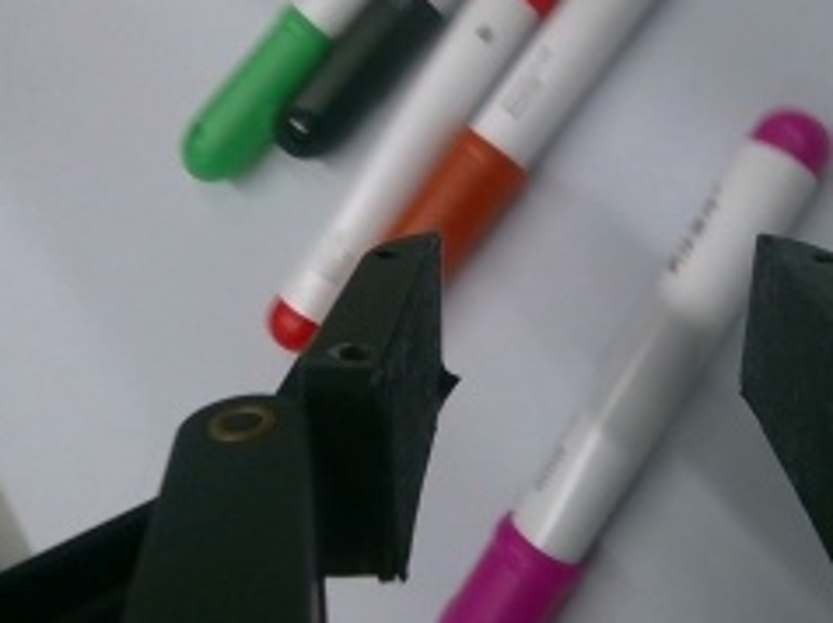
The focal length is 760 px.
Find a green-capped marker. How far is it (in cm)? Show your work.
Location: (229, 134)
Endpoints: (196, 173), (319, 30)
Apparent size = sqrt((319 - 196)^2 + (173 - 30)^2) = 189 px
Actual size: about 4.6 cm
Distance from the camera = focal length * actual size / apparent size = 760 * 4.6 / 189 = 18.5 cm
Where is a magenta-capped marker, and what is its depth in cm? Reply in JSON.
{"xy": [509, 600], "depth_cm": 13.9}
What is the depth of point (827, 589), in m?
0.131
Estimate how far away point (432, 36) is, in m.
0.180
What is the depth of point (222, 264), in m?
0.192
